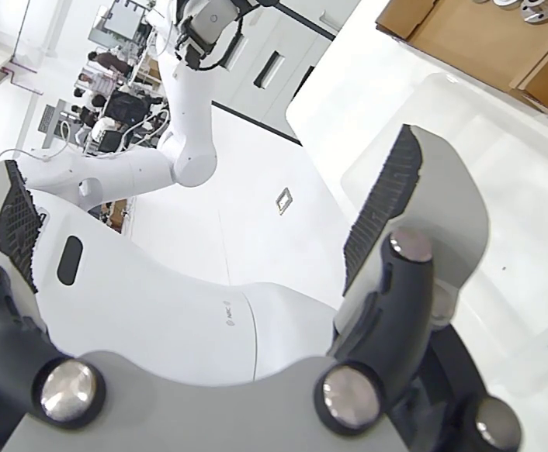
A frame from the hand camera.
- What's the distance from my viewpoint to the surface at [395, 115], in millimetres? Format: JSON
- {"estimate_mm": 642}
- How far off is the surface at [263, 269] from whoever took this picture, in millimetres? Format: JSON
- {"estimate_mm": 2643}
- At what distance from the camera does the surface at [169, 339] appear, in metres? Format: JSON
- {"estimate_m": 0.467}
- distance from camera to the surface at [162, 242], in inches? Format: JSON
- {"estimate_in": 170.7}
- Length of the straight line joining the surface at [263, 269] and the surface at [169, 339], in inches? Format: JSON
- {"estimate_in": 85.9}
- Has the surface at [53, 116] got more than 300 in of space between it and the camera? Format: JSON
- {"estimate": false}
